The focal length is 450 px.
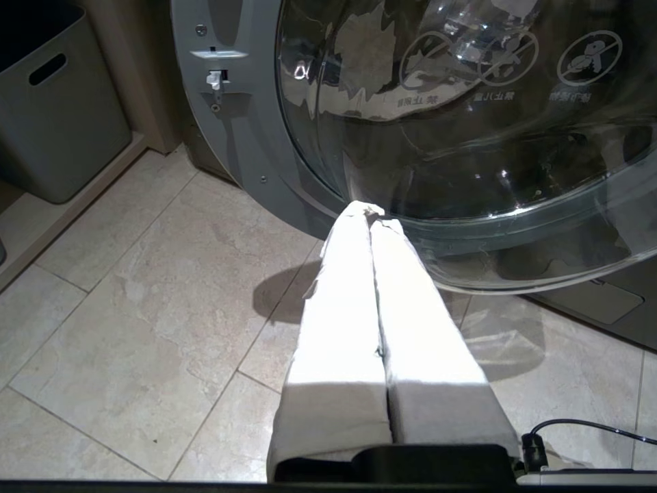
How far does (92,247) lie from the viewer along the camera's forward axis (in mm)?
874

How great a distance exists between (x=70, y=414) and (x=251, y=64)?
0.659 metres

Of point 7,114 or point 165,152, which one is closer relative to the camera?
point 7,114

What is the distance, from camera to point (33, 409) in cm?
70.5

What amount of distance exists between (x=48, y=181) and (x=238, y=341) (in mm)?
460

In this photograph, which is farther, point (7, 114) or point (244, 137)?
point (7, 114)

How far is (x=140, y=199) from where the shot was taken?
94.6cm

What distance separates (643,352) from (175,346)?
0.841 meters

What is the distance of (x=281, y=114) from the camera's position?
351 millimetres

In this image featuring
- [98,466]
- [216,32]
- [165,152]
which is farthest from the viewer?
[165,152]

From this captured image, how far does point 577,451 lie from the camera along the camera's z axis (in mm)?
711

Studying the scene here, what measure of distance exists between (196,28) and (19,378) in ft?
2.316

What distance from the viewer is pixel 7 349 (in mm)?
754

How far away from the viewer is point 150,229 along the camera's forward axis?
904 mm

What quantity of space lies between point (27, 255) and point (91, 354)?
23.7cm

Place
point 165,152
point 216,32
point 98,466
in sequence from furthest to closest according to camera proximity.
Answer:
point 165,152 → point 98,466 → point 216,32

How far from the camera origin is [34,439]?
2.237 feet

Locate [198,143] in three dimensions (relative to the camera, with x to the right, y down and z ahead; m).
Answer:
(-0.281, -0.221, 0.963)

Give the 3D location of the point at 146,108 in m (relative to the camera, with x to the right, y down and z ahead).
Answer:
(-0.373, -0.281, 0.911)

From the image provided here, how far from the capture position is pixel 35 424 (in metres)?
0.693

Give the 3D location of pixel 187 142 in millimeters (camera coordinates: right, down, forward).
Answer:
(-318, -234, 1005)

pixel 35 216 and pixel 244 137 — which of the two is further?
pixel 35 216

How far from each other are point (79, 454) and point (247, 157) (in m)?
0.577
